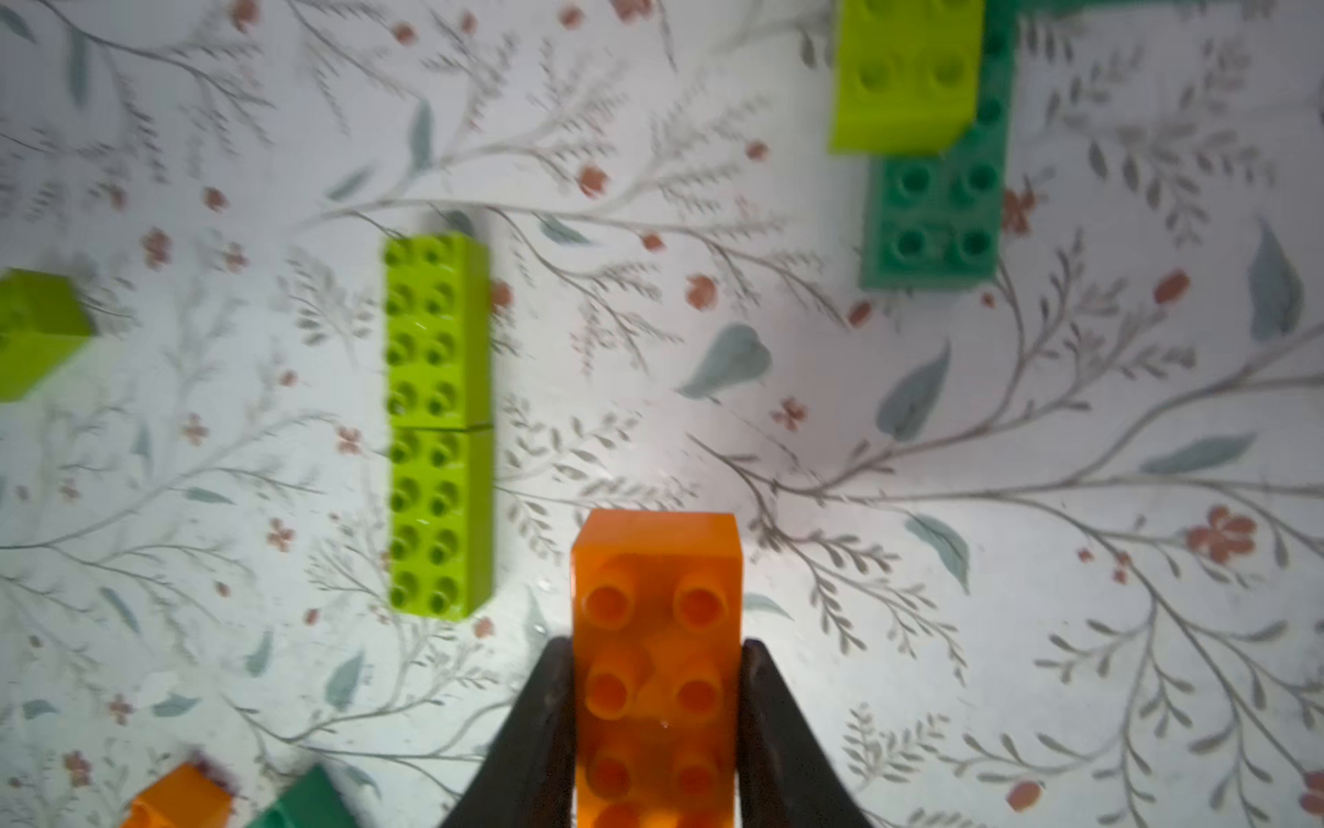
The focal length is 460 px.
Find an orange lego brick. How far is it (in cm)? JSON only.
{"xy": [659, 564], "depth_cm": 8.1}
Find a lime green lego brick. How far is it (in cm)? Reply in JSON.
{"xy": [438, 375], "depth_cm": 16.6}
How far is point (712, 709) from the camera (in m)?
0.08
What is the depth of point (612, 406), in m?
0.17
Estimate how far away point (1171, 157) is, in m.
0.13
